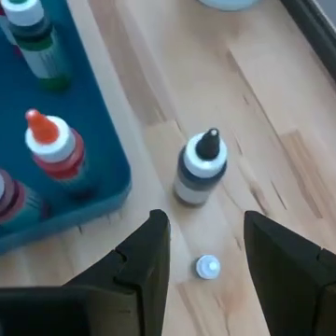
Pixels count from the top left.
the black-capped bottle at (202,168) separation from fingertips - 8.6 centimeters
